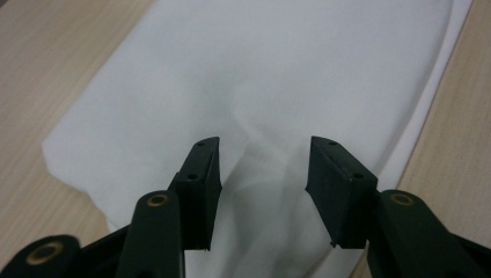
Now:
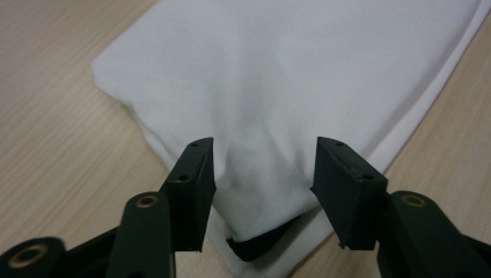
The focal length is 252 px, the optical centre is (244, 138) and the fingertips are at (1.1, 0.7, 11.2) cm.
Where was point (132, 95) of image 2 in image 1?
[87, 180]
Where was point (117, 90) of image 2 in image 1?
[71, 176]
